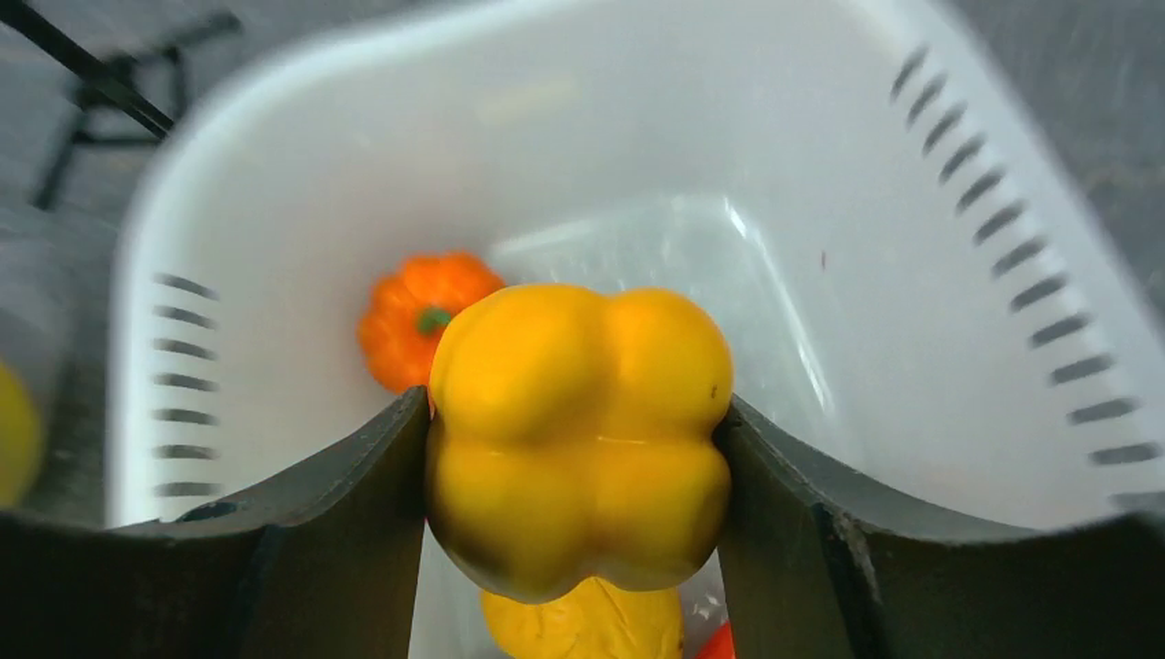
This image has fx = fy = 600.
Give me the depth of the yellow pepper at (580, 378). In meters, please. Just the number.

0.099

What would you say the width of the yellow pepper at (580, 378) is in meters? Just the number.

0.053

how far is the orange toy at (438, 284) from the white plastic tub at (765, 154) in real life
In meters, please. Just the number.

0.168

